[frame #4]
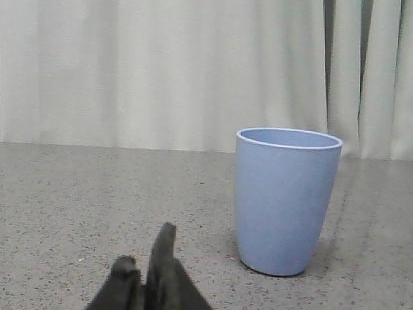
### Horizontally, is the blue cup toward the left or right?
right

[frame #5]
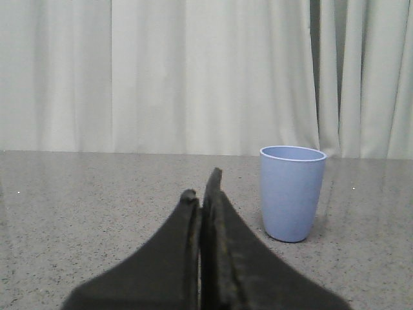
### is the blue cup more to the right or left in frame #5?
right

